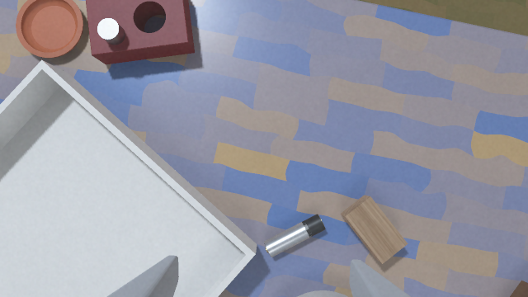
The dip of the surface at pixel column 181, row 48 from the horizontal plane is 90°.
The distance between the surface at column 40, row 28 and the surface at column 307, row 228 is 0.285 metres.
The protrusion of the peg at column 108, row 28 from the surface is 0.014 metres.
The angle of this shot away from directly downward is 3°.
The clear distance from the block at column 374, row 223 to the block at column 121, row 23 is 0.185 metres.
